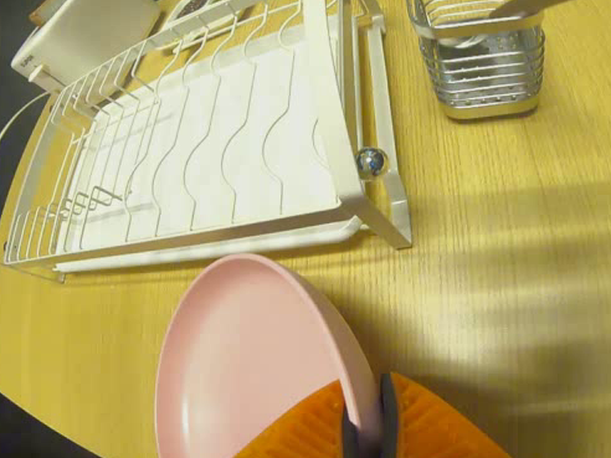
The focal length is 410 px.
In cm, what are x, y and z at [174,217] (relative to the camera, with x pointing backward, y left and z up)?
(-32.3, 10.8, 1.0)

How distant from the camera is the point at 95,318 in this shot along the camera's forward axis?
347mm

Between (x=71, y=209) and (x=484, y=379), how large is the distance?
42.8 cm

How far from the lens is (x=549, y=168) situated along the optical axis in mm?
205

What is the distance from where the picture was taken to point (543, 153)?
210 millimetres

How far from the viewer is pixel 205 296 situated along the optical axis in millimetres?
230

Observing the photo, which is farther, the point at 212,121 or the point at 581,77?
the point at 212,121

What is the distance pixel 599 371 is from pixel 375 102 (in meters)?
0.235

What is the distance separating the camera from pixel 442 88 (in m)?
0.224

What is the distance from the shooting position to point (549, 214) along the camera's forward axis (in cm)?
19.4

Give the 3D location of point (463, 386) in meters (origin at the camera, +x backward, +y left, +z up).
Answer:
(-0.178, -0.076, -0.092)

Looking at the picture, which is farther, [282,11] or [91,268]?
[282,11]

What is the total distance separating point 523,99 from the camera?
209mm

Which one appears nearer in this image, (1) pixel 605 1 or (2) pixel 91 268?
(1) pixel 605 1

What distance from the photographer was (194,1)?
494 millimetres

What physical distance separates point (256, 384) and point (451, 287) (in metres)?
0.120

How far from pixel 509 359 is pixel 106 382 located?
0.326m

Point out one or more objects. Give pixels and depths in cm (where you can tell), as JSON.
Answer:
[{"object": "white wire dish rack", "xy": [210, 130]}, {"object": "metal wire basket", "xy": [481, 37]}, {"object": "pink plate", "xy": [241, 354], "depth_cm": 21.4}, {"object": "white toaster-like box", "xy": [86, 25], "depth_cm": 41.2}]
